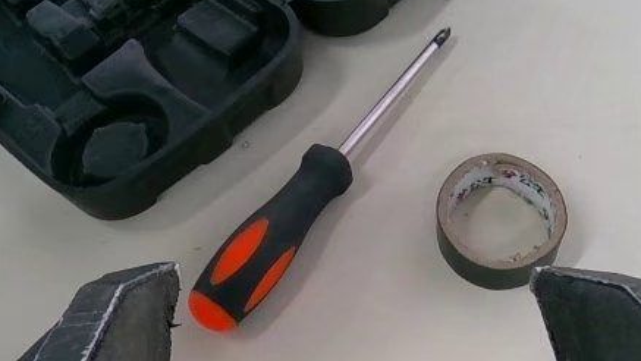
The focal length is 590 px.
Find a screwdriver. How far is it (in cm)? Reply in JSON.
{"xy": [254, 260], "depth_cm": 22.5}
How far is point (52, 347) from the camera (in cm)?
6.6
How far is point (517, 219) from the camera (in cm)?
23.3
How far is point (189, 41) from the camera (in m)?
0.301
